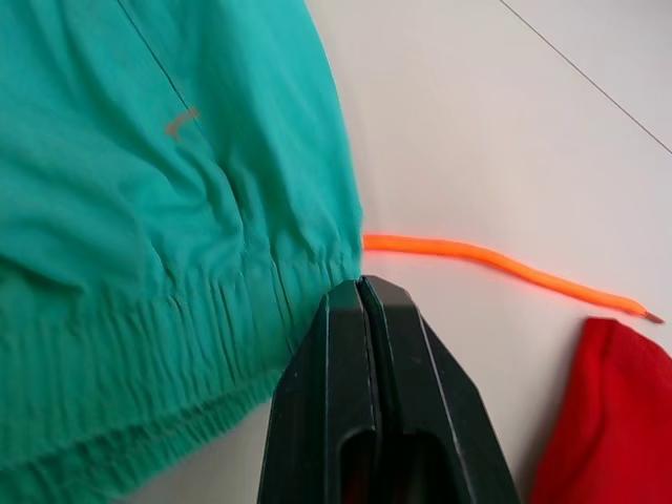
<question>The spot at pixel (302,172) or the spot at pixel (46,182), farther from camera?</question>
<answer>the spot at pixel (302,172)</answer>
<question>which is deeper the spot at pixel (144,149) or the spot at pixel (327,111)</question>
<answer>the spot at pixel (327,111)</answer>
<question>Estimate how far from the lens the spot at pixel (360,239) is. Roughly is fine.</question>
<answer>0.11 m</answer>
<question>When you look at this photo, can you tell me which of the two, the spot at pixel (213,359) or the spot at pixel (185,127), is positioned farther away from the camera that took it?</question>
<answer>the spot at pixel (185,127)</answer>
<question>Please estimate how far the spot at pixel (302,172) lies from the spot at pixel (327,111). Roughly is fine.</question>
<answer>0.03 m</answer>
